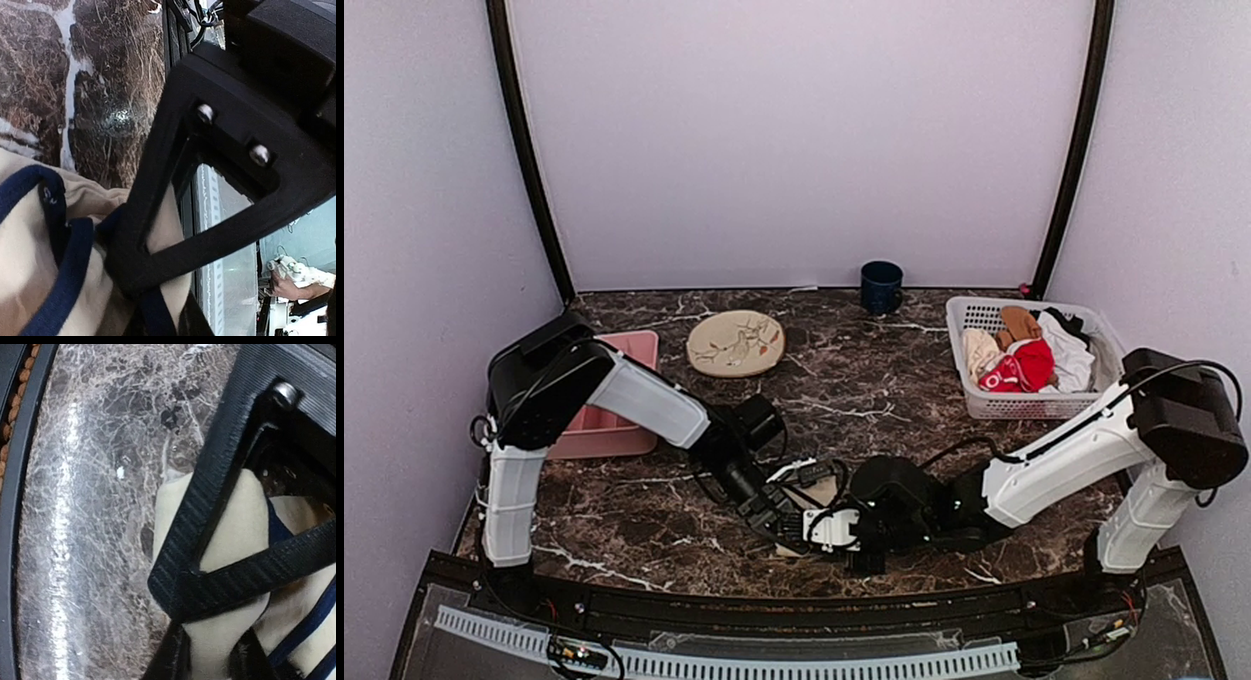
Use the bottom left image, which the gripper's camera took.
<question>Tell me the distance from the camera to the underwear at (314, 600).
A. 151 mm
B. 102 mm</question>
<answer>B</answer>
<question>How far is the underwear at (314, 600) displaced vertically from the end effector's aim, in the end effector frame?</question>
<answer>4 mm up</answer>
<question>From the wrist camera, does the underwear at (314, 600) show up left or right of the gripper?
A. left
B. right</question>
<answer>B</answer>
